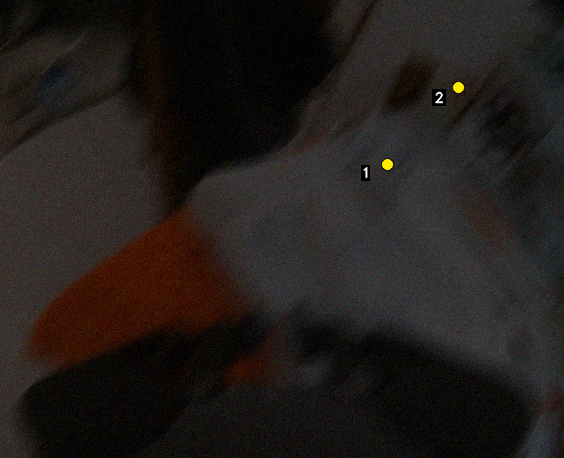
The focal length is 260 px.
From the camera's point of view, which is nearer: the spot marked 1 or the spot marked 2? spot marked 1
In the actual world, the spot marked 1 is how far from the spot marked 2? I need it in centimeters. 86.0
